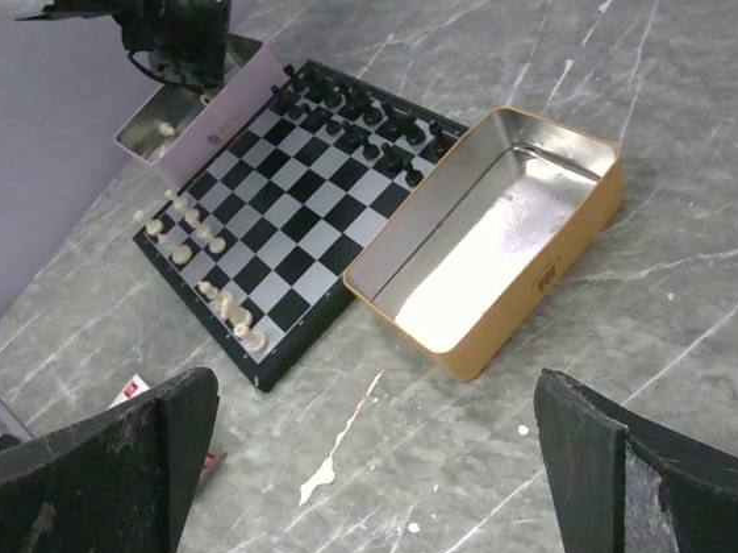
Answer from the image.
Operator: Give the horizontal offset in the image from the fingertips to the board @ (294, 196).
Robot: 9.2 cm to the left.
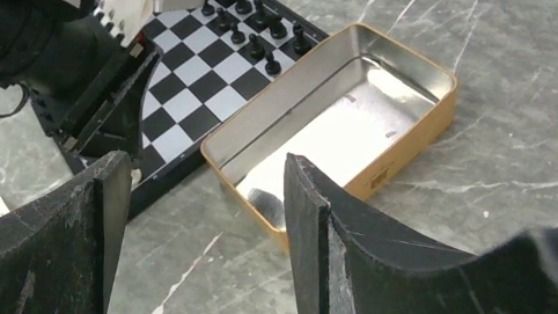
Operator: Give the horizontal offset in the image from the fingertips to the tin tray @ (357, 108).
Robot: 12.6 cm to the right.
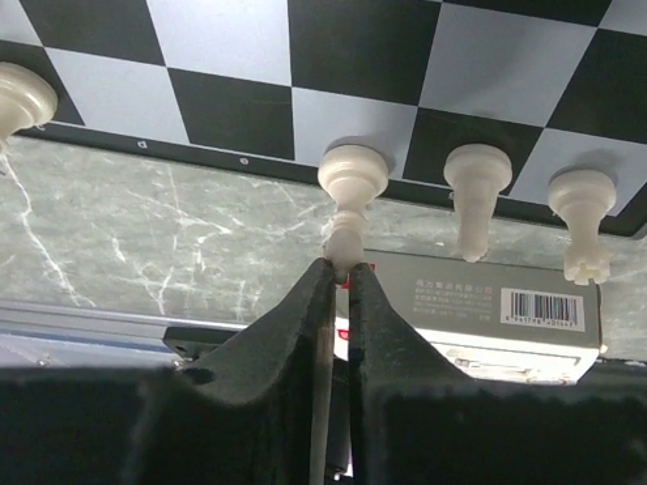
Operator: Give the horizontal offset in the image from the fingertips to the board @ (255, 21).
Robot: 1.8 cm to the left.
